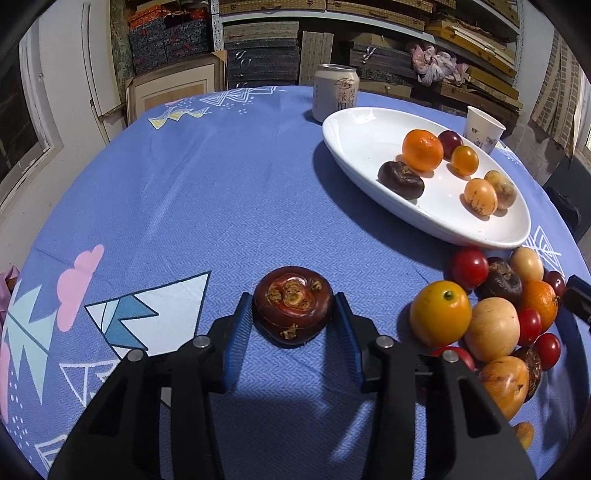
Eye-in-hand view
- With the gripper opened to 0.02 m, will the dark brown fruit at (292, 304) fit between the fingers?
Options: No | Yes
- No
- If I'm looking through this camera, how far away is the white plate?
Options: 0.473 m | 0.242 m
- 0.242 m
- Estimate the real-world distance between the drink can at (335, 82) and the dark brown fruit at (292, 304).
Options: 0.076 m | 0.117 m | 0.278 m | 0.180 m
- 0.278 m
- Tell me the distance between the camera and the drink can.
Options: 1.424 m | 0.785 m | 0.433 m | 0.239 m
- 0.239 m
